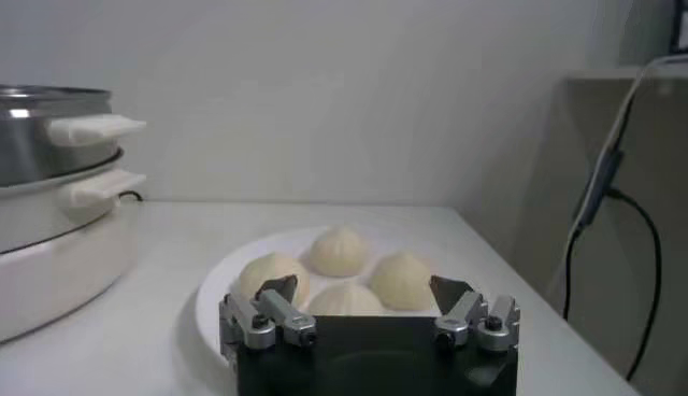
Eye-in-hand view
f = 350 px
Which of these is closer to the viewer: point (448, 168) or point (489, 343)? point (489, 343)
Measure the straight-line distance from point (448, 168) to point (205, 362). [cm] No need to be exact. 51 centimetres
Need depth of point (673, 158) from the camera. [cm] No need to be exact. 62 centimetres
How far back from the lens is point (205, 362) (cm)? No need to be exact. 32 centimetres
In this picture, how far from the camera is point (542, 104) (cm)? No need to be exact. 62 centimetres
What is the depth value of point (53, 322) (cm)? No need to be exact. 33 centimetres
